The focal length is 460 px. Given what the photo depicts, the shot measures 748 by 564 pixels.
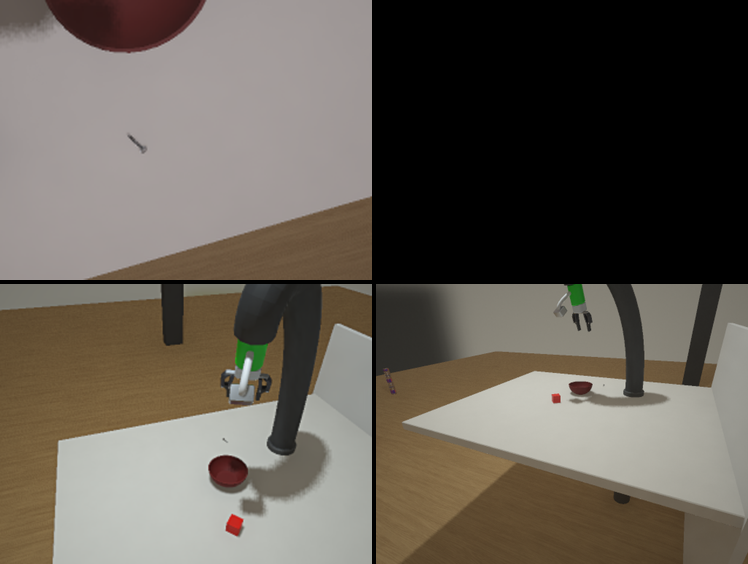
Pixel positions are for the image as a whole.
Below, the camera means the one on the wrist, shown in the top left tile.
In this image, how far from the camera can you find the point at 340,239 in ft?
4.974

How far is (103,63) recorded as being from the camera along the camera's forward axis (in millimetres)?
368

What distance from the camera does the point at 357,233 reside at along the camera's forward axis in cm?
150.4

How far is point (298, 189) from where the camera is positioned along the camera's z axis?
1.572ft

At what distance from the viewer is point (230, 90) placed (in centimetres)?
39.8

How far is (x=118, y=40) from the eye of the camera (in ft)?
1.058
